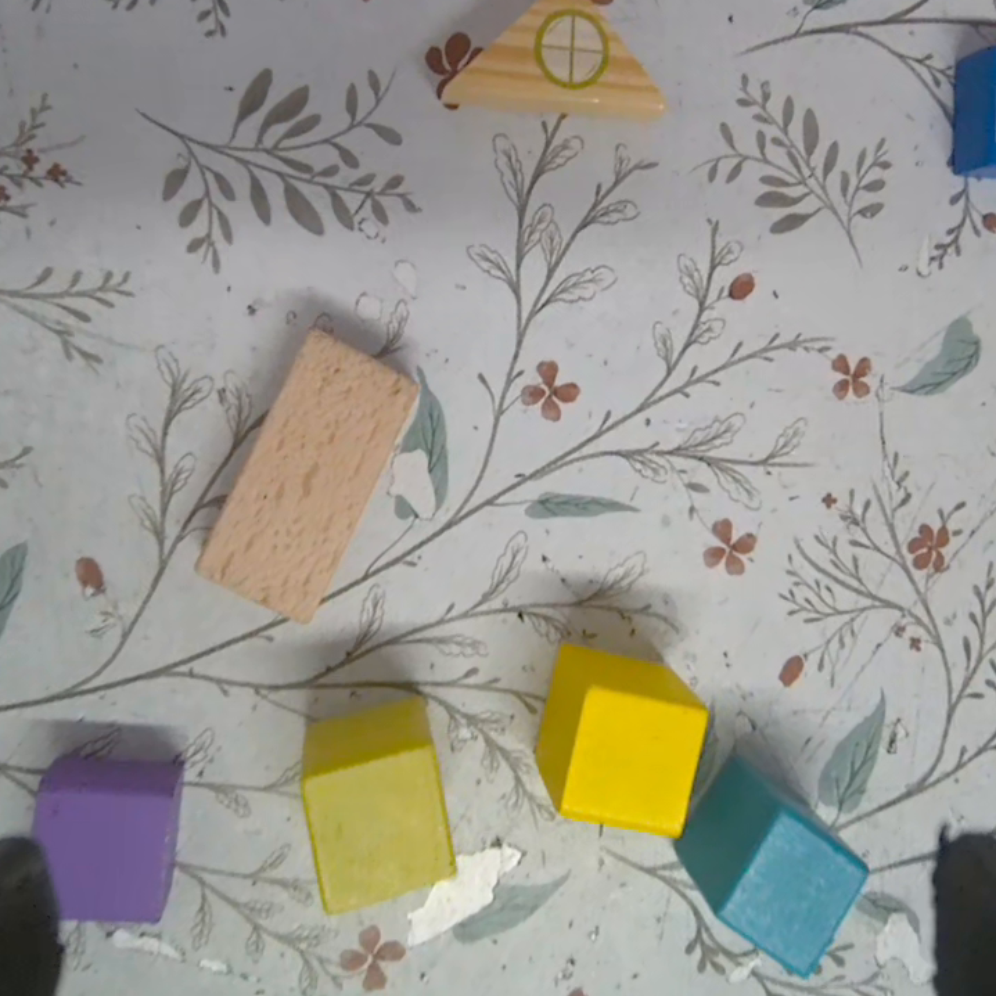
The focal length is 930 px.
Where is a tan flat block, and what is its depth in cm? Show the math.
Location: (309, 471)
Edges: (250, 446), (369, 505)
Span in the image = √((369 - 250)² + (505 - 446)²) = 133 px
Actual span ≈ 3.0 cm
Distance = focal length · actual span / span in the image = 930 · 3.0 / 133 = 21.0 cm
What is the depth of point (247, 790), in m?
0.232
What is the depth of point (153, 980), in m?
0.229
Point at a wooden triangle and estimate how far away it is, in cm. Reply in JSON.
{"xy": [556, 56], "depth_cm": 22.7}
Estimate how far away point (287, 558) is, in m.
0.219
